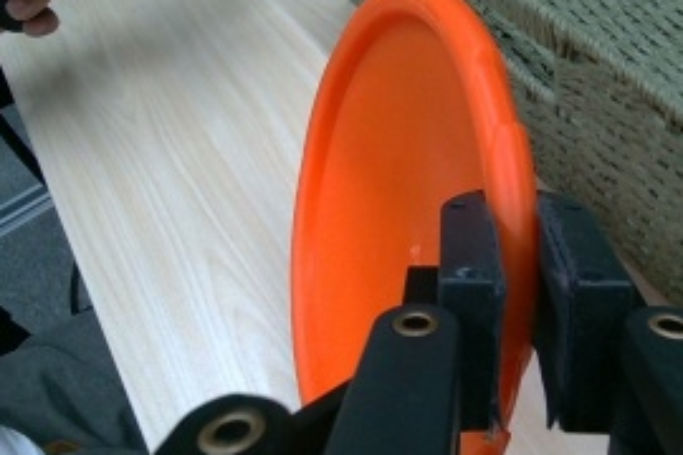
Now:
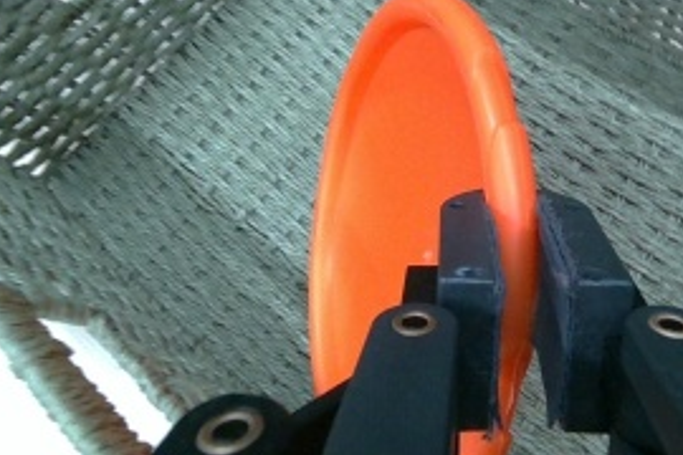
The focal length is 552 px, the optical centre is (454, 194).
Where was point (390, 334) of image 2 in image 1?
on the gripper
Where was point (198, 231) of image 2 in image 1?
hidden
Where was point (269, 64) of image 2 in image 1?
out of view
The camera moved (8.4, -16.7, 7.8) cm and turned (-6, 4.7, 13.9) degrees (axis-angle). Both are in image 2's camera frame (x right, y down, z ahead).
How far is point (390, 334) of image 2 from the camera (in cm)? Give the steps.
Match in image 1: it moves with the camera, so can't triangulate
Estimated depth ≈ 6.7 cm
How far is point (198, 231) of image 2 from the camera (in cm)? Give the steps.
Match in image 1: hidden, so can't triangulate
Estimated depth ≈ 28.8 cm
